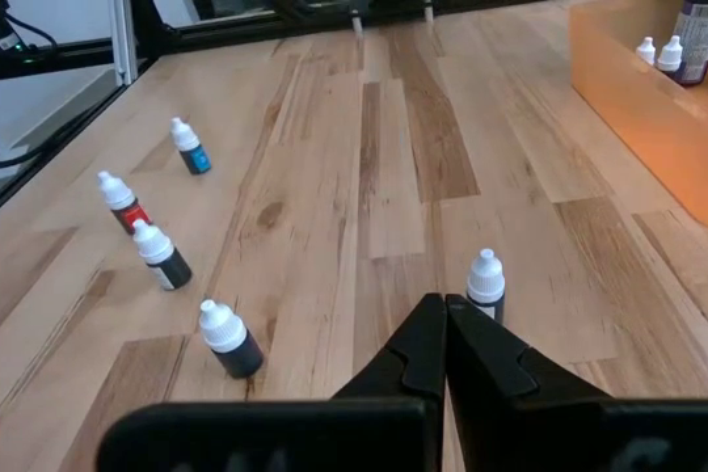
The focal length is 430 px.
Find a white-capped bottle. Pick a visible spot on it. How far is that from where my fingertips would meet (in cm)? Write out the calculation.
Where the fingertips would meet: pixel (443, 311), depth ~ 10.9 cm
White-capped bottle: pixel (485, 279), depth ~ 19.5 cm
Ahead = object depth - fingertip depth = 19.5 - 10.9 = 8.6 cm
Right of the fingertips ~ 2.7 cm
Down from the fingertips ~ 0.1 cm
Total distance = sqrt(ahead**2 + right**2 + down**2) = sqrt(8.6**2 + 2.7**2 + 0.1**2) = 9.0 cm
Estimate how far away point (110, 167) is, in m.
0.400
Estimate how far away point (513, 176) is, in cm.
31.4
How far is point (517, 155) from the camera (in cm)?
33.5
